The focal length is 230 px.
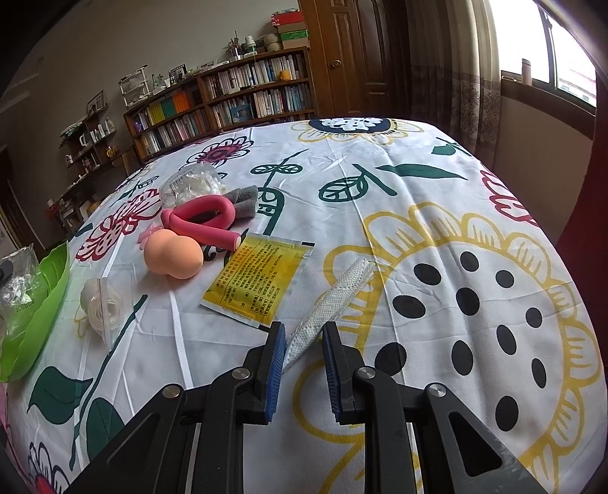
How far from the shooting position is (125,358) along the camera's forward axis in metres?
0.129

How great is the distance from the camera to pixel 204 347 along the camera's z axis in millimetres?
132

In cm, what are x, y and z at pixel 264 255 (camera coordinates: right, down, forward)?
(-3.1, -1.0, 17.5)

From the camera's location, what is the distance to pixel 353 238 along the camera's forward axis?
17.5 centimetres

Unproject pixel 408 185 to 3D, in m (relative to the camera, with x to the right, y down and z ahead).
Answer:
(0.105, -0.085, 0.214)

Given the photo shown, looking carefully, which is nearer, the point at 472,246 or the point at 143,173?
the point at 472,246

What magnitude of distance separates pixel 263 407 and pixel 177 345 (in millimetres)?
102

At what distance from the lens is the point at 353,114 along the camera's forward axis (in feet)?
5.234

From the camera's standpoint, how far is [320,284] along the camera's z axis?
15.2 cm

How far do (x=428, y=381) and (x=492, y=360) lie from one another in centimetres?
4.5

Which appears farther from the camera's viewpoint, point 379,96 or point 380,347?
point 379,96

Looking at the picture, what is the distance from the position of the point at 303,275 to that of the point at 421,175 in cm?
18.4

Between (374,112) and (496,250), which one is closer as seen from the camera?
(496,250)

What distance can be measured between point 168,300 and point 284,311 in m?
0.098

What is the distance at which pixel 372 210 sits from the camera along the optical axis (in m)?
0.194

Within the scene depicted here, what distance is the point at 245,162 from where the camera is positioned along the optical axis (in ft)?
1.016

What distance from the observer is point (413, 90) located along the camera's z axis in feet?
4.088

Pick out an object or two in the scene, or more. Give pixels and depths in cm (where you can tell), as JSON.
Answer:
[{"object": "wrapped white roll", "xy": [103, 304]}, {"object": "bowl", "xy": [42, 315]}, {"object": "crinkled clear packet", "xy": [190, 184]}, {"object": "white mesh strip", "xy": [342, 296]}, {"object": "yellow sachet", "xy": [258, 281], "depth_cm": 15.7}, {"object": "orange sponge", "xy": [173, 257], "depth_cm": 15.5}]
